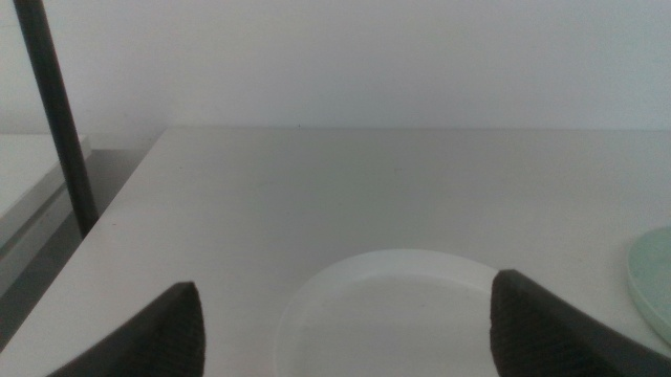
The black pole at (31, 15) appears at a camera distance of 0.350m.
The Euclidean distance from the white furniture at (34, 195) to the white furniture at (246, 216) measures 0.225m.
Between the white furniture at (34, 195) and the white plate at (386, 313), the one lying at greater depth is the white furniture.
